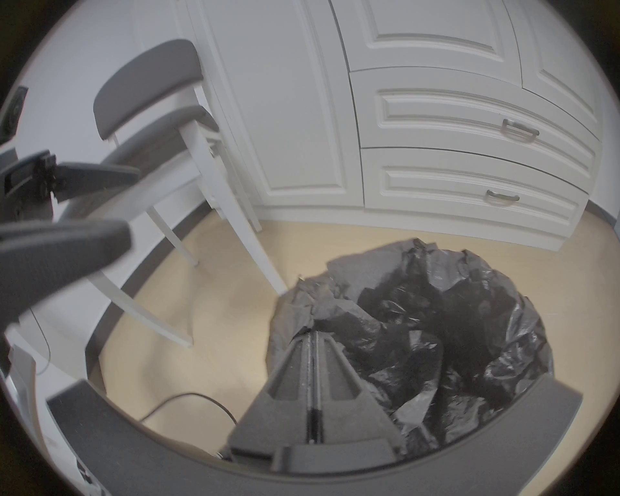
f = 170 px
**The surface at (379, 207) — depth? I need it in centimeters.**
approximately 47.9 cm

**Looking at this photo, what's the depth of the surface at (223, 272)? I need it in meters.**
approximately 0.571 m

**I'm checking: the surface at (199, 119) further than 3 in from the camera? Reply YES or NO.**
YES

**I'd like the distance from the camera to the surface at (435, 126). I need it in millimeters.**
approximately 261 mm

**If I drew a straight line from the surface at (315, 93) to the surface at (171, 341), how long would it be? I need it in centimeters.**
approximately 81.2 cm

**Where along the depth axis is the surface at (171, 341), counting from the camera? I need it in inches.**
approximately 15.7 in

